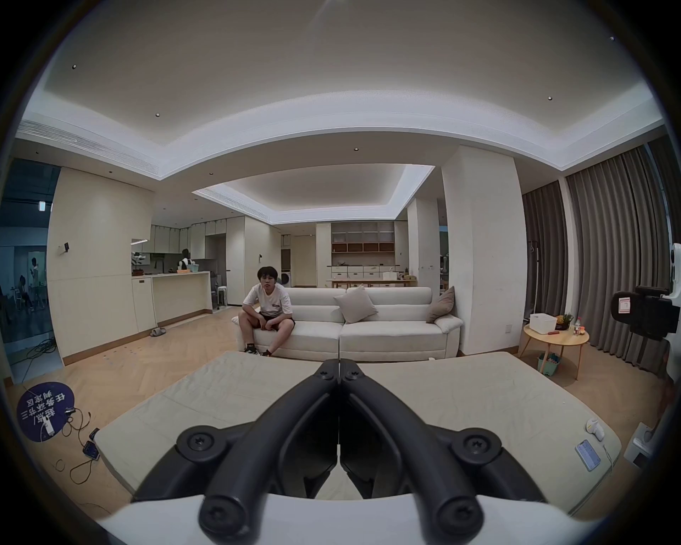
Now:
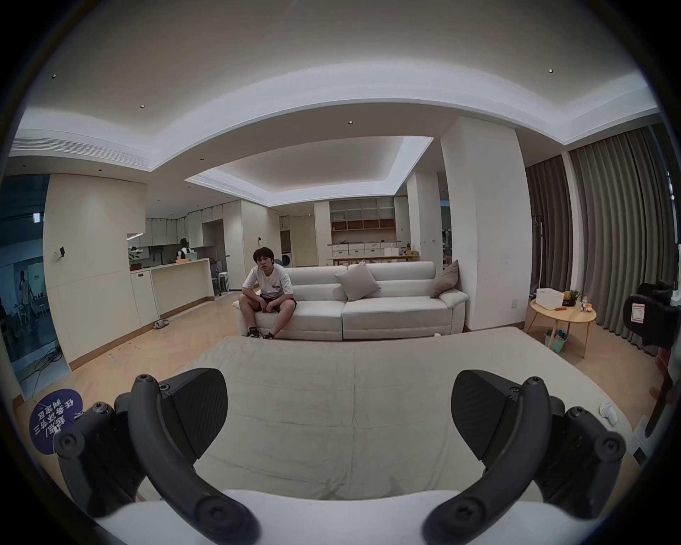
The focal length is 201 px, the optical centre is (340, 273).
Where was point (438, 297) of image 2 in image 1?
[434, 322]
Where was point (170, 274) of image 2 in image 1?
[171, 283]
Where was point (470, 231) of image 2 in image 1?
[466, 258]
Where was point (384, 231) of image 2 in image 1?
[383, 255]
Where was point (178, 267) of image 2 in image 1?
[179, 277]
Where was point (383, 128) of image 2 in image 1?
[387, 156]
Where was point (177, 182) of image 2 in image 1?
[184, 193]
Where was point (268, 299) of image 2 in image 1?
[267, 317]
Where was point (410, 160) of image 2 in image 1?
[411, 186]
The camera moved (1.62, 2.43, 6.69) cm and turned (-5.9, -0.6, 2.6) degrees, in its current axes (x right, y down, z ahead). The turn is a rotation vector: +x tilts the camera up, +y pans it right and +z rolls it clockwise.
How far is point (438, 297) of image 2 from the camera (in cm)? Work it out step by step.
Same point in image 1: (434, 322)
Lens distortion: too large to triangulate
Depth by eye: about 215.8 cm
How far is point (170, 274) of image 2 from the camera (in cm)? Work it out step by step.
Same point in image 1: (171, 283)
Lens distortion: too large to triangulate
Depth by eye: about 293.4 cm
